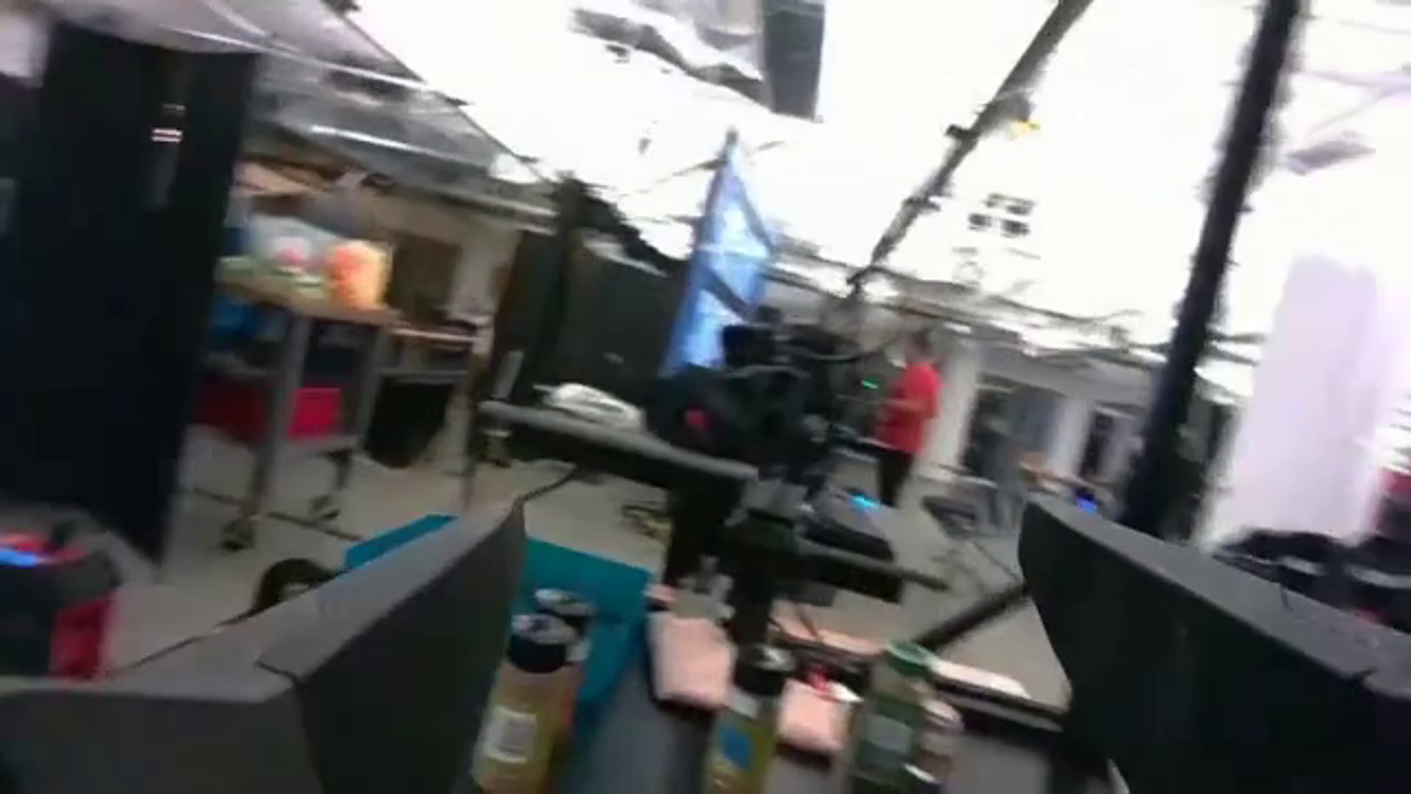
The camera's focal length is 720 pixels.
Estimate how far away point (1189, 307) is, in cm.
69.0
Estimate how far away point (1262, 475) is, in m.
3.504
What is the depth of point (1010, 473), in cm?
431.1
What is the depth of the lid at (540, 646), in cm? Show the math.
Physical span ≈ 3.6 cm
Edges: (536, 671), (545, 616)
Span in the image = √((545 - 536)² + (671 - 616)²) = 56 px
Depth = focal length · physical span / span in the image = 720 · 3.6 / 56 = 46.3 cm
